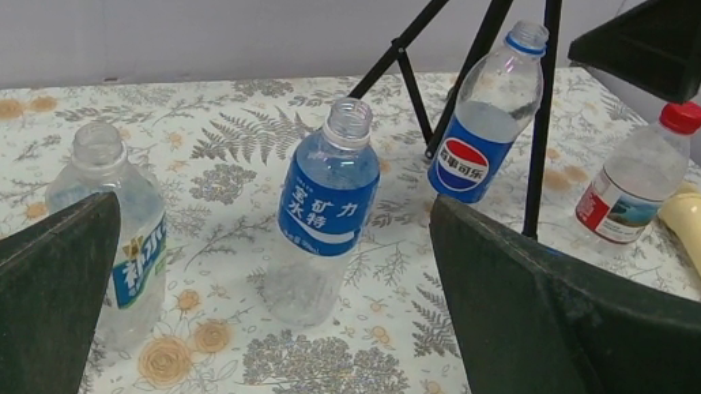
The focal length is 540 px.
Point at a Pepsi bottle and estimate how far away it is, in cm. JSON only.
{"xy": [501, 90], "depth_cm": 42.4}
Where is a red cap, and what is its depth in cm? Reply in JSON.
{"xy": [686, 117], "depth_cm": 46.2}
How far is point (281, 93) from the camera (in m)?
0.700
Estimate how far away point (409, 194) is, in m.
0.588
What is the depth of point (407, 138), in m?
0.665
